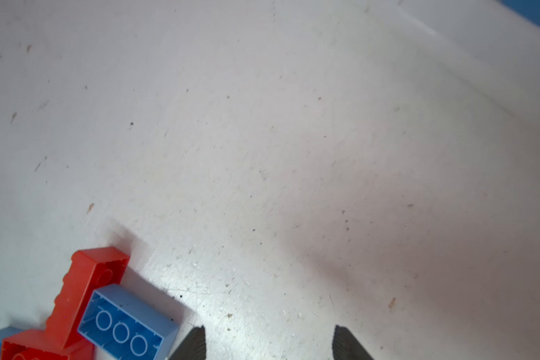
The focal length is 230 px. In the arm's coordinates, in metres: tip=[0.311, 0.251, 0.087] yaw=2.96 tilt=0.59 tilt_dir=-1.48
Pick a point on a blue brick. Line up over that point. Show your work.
Blue brick: pixel (121, 323)
Spot straight below the gripper: (282, 292)
Offset right in the picture ≈ -0.114 m
Offset up in the picture ≈ -0.021 m
Picture right, in the arm's axes = (cos(yaw), sin(yaw)) = (cos(2.96), sin(2.96)) = (-0.984, 0.181)
Picture up, in the arm's axes = (-sin(yaw), cos(yaw)) = (-0.181, -0.984)
Move = offset right · picture right + offset up · picture up = -0.114 · (-0.984, 0.181) + (-0.021) · (-0.181, -0.984) = (0.116, 0.000) m
Target = tip + move = (0.311, 0.251) + (0.116, 0.000) = (0.427, 0.251) m
Distance to move = √(0.116² + 0.000²) = 0.116 m
Lined up already (within 0.02 m)? 0.116 ≥ 0.02, so no
